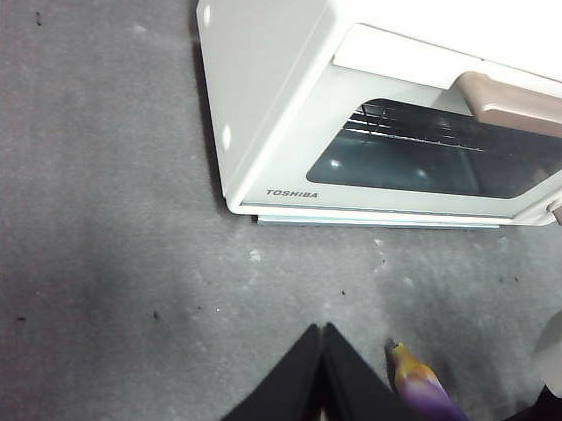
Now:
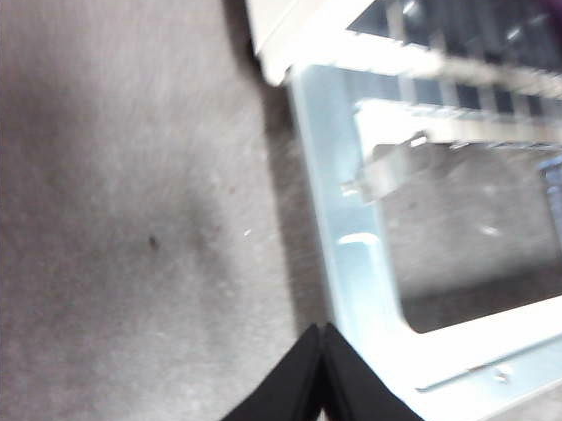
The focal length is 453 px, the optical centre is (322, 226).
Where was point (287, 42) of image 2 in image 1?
[238, 192]
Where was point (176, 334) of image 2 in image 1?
[167, 374]
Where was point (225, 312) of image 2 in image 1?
[200, 362]
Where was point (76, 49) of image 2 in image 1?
[118, 204]
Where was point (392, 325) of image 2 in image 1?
hidden
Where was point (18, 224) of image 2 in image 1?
[77, 304]
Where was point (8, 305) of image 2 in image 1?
[67, 351]
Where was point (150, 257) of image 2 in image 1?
[153, 325]
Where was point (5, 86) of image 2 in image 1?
[76, 227]
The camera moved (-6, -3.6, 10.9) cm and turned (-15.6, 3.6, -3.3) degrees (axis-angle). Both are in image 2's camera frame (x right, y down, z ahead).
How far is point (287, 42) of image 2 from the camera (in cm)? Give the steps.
In image 1: (238, 192)
Lens distortion: small
Without the rotation = (238, 192) rotated by (15.6, -3.6, 3.3) degrees = (208, 54)
Disparity in x = 208 - 287 = -79 px
Pixels from centre = 208 - 322 = -114 px
Depth = (focal length * move right - pixels from centre * move ahead) / disparity = (453 * (-6) - (-114) * 10.9) / (-79) = (-2718 - (-1242.6)) / (-79) = -1475.4 / (-79) = 18.7 cm
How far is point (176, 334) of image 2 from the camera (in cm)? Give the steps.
In image 1: (167, 374)
Lens distortion: small
Without the rotation = (167, 374) rotated by (15.6, -3.6, 3.3) degrees = (138, 238)
Disparity in y = 238 - 334 = -96 px
Pixels from centre = 238 - 226 = 12 px
Depth = (focal length * move down - pixels from centre * move ahead) / disparity = (453 * (-3.6) - 12 * 10.9) / (-96) = (-1630.8 - 130.8) / (-96) = -1761.6 / (-96) = 18.3 cm
